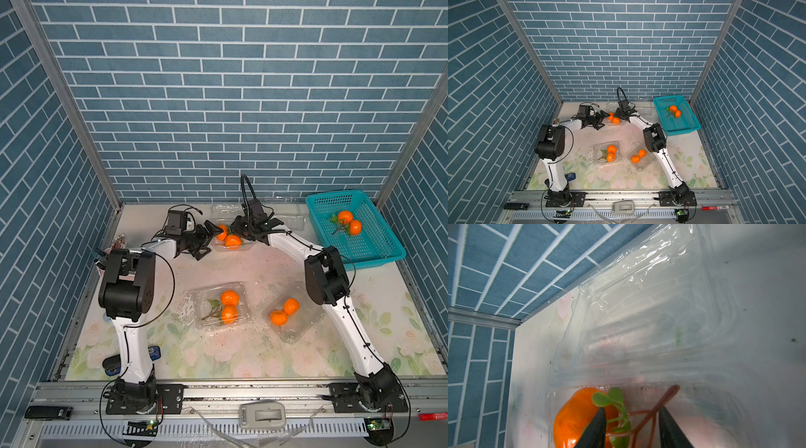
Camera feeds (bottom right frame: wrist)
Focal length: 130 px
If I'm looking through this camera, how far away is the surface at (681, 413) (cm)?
11.0 centimeters

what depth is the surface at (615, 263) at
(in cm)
18.7 centimeters

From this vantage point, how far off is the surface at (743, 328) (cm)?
9.5 centimeters

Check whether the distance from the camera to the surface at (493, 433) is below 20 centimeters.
nope

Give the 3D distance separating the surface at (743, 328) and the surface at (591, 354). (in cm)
17.4 centimeters

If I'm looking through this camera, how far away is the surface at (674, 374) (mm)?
118 millimeters

